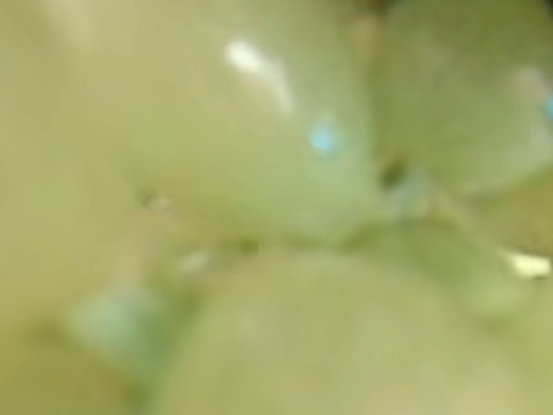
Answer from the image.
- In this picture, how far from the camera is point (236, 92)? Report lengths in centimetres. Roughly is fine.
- 8 cm
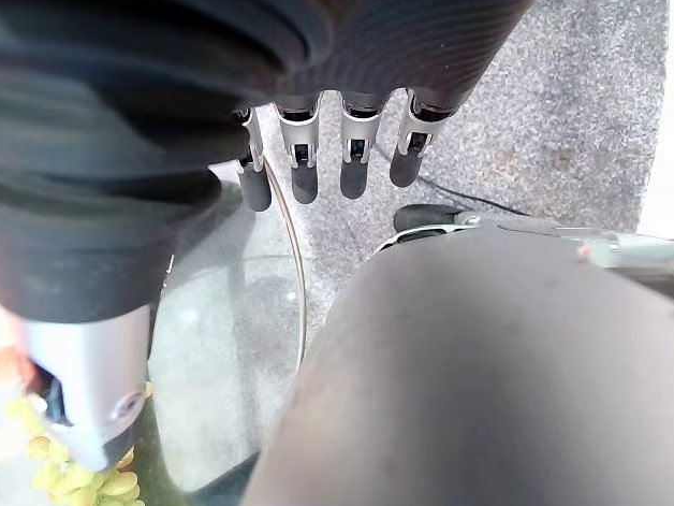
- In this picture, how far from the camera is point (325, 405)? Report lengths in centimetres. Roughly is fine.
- 12 cm
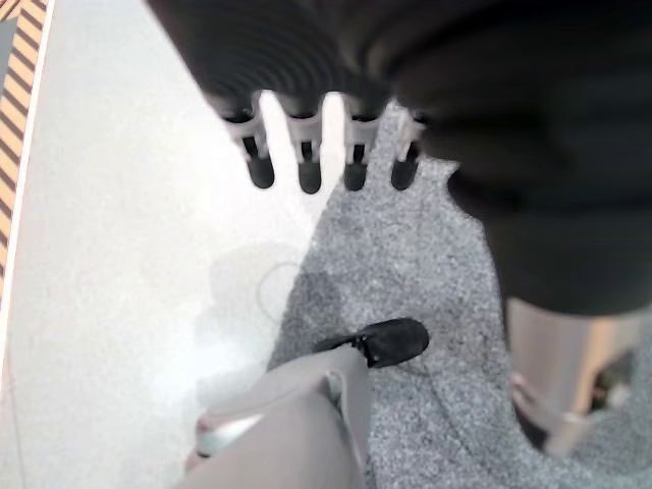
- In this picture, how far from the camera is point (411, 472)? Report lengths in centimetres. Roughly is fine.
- 53 cm
